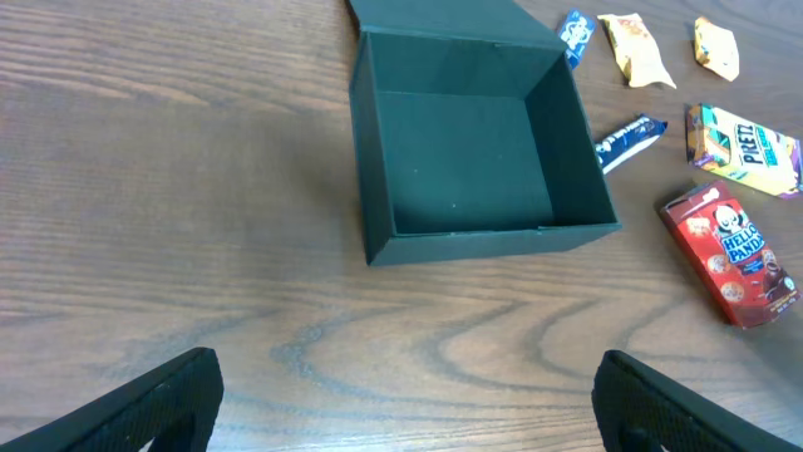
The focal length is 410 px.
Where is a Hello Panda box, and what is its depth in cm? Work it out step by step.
Position in the image: (748, 281)
Edge pixels: (688, 194), (774, 319)
Apparent size = √((774 − 688)² + (319 − 194)²) = 152 px
Real size ≈ 14.6 cm
Distance from the camera = focal length × real size ÷ apparent size = 410 × 14.6 ÷ 152 = 39.4 cm
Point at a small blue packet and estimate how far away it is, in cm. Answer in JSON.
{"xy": [629, 139], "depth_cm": 44.6}
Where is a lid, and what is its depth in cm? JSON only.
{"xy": [494, 20], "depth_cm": 40.2}
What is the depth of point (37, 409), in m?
0.26
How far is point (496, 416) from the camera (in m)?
0.34
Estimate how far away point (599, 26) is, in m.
0.54
